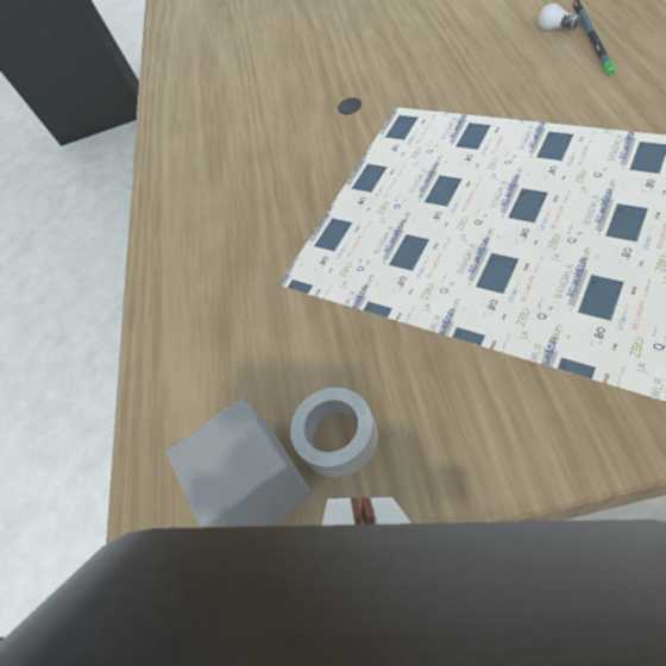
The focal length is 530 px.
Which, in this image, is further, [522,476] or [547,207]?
[547,207]

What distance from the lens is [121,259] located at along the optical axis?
1.80 m

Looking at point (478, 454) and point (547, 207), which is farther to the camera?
point (547, 207)

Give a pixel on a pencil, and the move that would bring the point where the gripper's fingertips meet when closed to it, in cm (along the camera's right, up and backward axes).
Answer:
(595, 39), offset (21.5, 29.9, -29.4)

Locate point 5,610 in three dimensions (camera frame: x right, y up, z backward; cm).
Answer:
(-76.1, -64.5, -122.0)

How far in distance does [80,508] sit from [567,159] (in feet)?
4.45

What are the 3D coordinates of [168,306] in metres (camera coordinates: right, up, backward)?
(-0.128, 0.021, -0.409)

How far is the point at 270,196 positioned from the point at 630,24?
13.66 inches

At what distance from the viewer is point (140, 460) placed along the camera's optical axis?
34.0 centimetres

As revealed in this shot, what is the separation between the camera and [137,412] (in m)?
0.36

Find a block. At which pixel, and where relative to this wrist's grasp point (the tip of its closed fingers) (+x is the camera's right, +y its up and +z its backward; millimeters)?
[237,471], offset (-56, -19, -111)

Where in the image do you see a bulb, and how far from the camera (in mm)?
(557, 18), 463 mm

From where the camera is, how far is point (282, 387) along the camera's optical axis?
1.128 feet

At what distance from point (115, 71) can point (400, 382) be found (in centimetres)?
226.4

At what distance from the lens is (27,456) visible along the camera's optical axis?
56.88 inches

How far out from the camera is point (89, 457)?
1393mm

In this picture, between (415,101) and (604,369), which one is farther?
(415,101)

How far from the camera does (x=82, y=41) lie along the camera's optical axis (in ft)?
6.52

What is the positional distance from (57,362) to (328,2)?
138.8 centimetres

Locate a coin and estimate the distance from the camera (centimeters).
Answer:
(350, 106), 48.8 centimeters

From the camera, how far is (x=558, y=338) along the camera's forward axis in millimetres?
314
